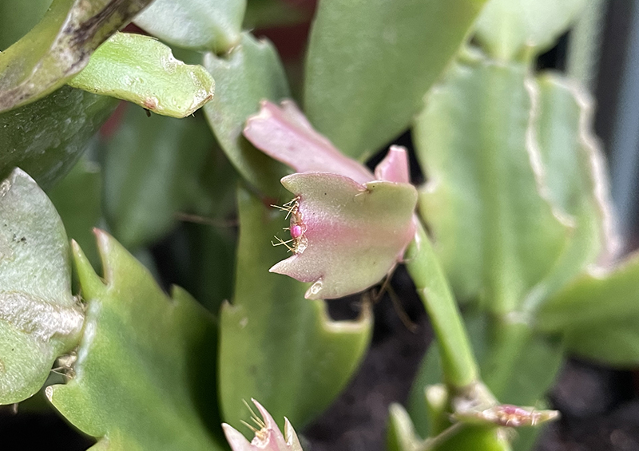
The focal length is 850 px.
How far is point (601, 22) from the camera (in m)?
0.168
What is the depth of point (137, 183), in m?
0.143
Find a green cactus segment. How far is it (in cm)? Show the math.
Location: (486, 184)
Opposite edges: (466, 55), (505, 311)
Span in pixels = sqrt((505 - 466)**2 + (311 - 55)**2) = 259 px
Physical span ~ 4.1 cm
Depth = focal length * physical span / span in pixels = 850 * 4.1 / 259 = 13.5 cm
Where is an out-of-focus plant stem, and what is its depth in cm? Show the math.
Location: (442, 311)
Opposite edges: (416, 225), (466, 386)
Span in pixels = sqrt((466 - 416)**2 + (386 - 225)**2) = 169 px
Physical span ~ 2.1 cm
Depth = focal length * physical span / span in pixels = 850 * 2.1 / 169 = 10.6 cm
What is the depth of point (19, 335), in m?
0.086
